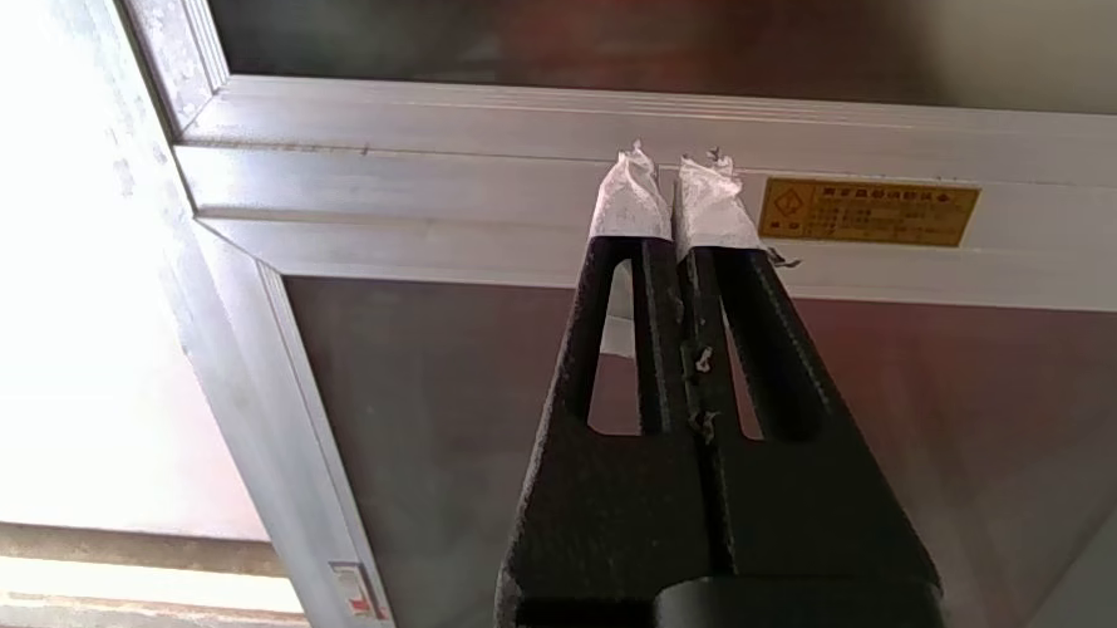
**Question:** Give the depth of the gold plate relative to the camera. I need it in m. Number only.
**Answer:** 0.391

**Question:** Need the gold plate's length. I need it in m. Number only.
**Answer:** 0.102

